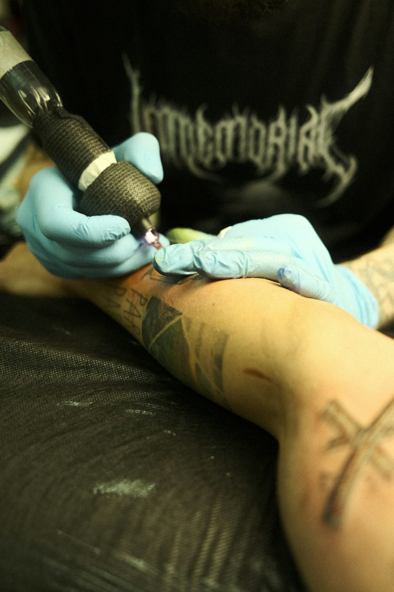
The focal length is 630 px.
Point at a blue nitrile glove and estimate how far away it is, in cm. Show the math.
Pixel: (274, 261)
Edge pixels: (159, 251), (375, 299)
Apparent size = √((375 − 159)² + (299 − 251)²) = 221 px
Real size ≈ 18.0 cm
Depth = focal length × real size / apparent size = 630 × 18.0 / 221 = 51.3 cm
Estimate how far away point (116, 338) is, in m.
0.57
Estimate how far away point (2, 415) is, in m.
0.46
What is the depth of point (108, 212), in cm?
52.0
